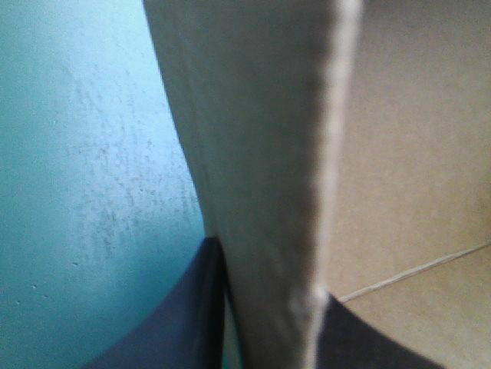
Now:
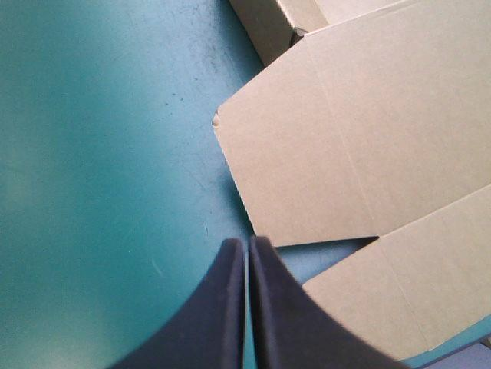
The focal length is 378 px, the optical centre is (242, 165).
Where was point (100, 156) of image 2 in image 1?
out of view
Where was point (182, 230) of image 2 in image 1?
out of view
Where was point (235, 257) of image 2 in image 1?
on the gripper
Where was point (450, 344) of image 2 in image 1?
out of view
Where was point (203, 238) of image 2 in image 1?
out of view
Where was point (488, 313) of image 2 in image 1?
out of view
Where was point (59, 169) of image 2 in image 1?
out of view
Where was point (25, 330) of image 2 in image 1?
out of view
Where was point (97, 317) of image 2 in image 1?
out of view
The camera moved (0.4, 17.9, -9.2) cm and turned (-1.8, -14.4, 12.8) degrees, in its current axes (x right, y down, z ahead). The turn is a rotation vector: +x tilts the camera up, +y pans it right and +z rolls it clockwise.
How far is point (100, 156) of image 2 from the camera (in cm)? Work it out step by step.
Same point in image 1: out of view, so can't triangulate
Depth by eye ≈ 36.6 cm
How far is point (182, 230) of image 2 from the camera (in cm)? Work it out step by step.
Same point in image 1: out of view, so can't triangulate
Depth by eye ≈ 34.2 cm
